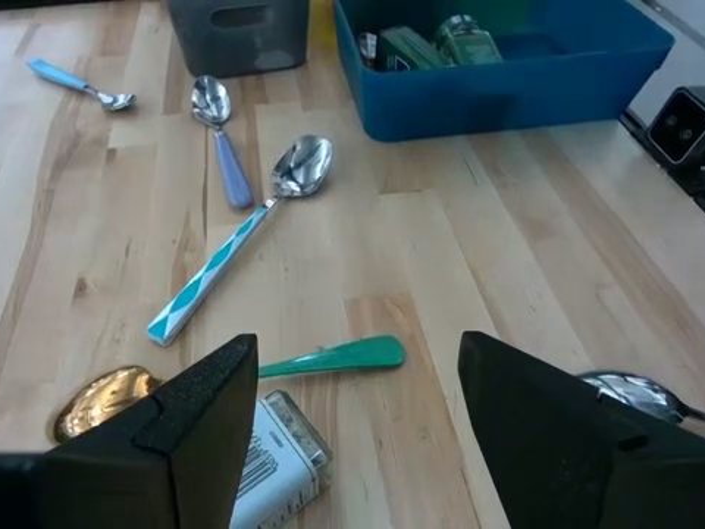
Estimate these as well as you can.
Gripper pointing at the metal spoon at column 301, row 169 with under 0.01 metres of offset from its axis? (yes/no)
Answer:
No
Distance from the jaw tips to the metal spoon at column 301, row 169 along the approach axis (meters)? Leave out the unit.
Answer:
0.27
